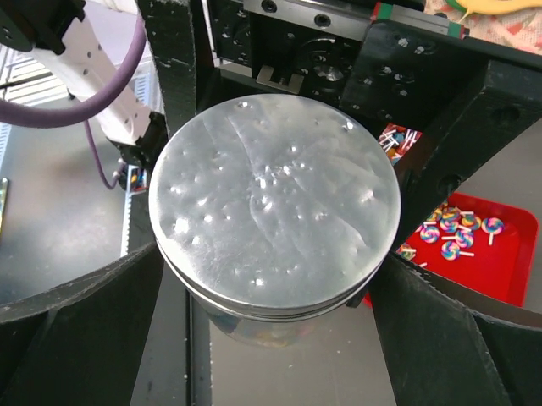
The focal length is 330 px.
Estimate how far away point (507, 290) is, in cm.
44.1
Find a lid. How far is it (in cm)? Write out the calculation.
Pixel: (275, 220)
Edge pixels: (149, 207), (400, 207)
Size in pixels = 400 - 149 = 251 px
Physical size ≈ 8.0 cm
Depth = focal length * physical size / size in pixels = 330 * 8.0 / 251 = 10.5 cm
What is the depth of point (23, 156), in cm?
76.3
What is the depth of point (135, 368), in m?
0.113
